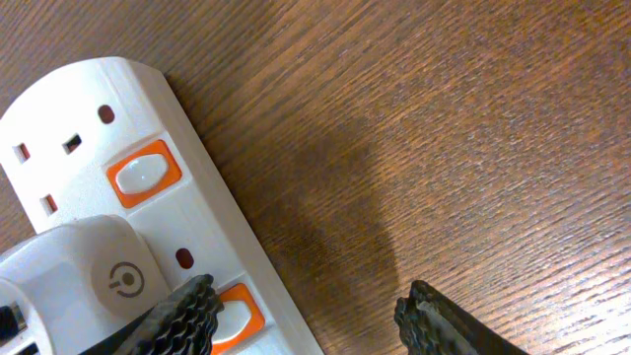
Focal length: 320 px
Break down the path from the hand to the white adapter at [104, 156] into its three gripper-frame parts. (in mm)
Left by 70 millimetres, up by 33 millimetres, forward by 28 millimetres
